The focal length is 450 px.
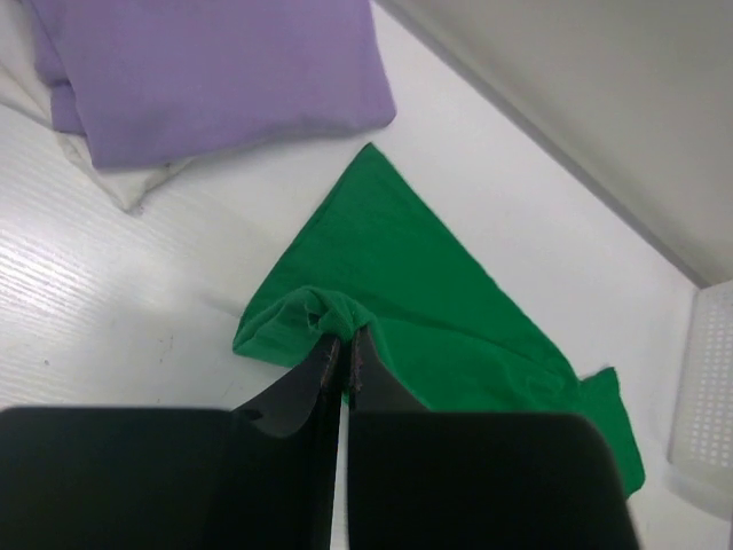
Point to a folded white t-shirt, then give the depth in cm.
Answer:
[126,185], 28.3 cm

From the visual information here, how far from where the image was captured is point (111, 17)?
0.263 meters

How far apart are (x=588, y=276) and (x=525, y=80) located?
0.246 metres

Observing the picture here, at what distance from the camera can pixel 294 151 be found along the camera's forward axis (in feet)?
1.222

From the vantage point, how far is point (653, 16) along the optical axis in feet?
1.193

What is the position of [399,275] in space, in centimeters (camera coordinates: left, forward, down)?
(-3.0, 41.4, -0.3)

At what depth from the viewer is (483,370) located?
0.453 m

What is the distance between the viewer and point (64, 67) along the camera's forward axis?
9.95 inches

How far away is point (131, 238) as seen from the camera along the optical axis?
0.309 meters

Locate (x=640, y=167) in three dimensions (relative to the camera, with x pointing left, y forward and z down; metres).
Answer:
(-0.329, 0.534, -0.134)

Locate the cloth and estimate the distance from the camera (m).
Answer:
(412, 287), 0.421 m

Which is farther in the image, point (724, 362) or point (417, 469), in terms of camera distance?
point (724, 362)

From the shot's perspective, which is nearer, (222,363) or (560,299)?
(222,363)

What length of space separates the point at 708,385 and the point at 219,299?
655mm

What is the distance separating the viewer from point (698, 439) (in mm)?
594

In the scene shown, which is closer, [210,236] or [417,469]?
[417,469]

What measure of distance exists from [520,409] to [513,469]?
19.03 inches

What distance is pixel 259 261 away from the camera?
35.3cm

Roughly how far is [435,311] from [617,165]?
1.036 ft
